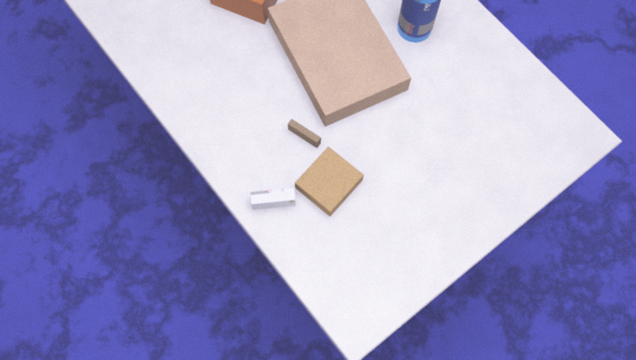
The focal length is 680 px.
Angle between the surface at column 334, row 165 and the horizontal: 0 deg
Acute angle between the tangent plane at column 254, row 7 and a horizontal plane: 90 deg
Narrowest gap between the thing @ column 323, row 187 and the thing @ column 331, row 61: 43 millimetres
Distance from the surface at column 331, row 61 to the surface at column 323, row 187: 203 millimetres
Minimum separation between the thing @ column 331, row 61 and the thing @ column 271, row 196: 119 millimetres
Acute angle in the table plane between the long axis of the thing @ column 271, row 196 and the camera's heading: 83 deg
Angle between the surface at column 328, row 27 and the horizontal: 0 deg
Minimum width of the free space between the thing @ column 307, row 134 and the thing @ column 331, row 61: 26 millimetres
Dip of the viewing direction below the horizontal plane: 70 deg
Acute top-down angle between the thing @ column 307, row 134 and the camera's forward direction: 56 deg
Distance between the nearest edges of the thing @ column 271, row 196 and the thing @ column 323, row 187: 7 millimetres
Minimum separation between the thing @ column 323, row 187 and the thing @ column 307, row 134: 17 millimetres
